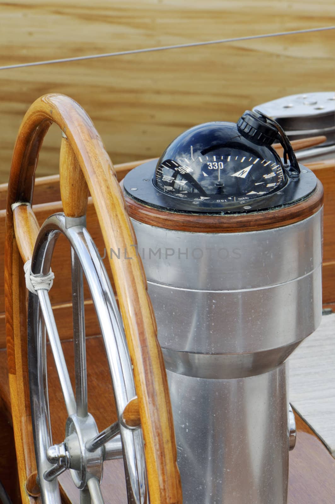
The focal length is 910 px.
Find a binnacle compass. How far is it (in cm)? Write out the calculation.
Position in the image: (224, 169)
Edges: (124, 181), (309, 171)
Apparent size = sqrt((309 - 124)**2 + (181 - 171)**2) = 185 px
True size ~ 21.8 cm
Depth = focal length * true size / apparent size = 910 * 21.8 / 185 = 107.2 cm
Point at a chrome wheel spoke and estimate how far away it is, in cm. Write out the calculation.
Position in the image: (78, 335)
Edges: (71, 247), (83, 417)
Apparent size = sqrt((83 - 71)**2 + (417 - 247)**2) = 170 px
True size ~ 19.1 cm
Depth = focal length * true size / apparent size = 910 * 19.1 / 170 = 102.2 cm
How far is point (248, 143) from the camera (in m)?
1.091
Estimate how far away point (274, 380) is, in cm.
111.3
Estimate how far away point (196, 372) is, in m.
1.081
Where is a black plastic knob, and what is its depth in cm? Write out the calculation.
Position in the image: (257, 128)
Edges: (239, 117), (278, 139)
Apparent size = sqrt((278 - 239)**2 + (139 - 117)**2) = 45 px
True size ~ 5.3 cm
Depth = focal length * true size / apparent size = 910 * 5.3 / 45 = 107.2 cm
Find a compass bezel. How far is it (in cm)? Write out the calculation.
Position in the image: (179, 205)
Edges: (126, 191), (308, 196)
Apparent size = sqrt((308 - 126)**2 + (196 - 191)**2) = 182 px
True size ~ 20.9 cm
Depth = focal length * true size / apparent size = 910 * 20.9 / 182 = 104.5 cm
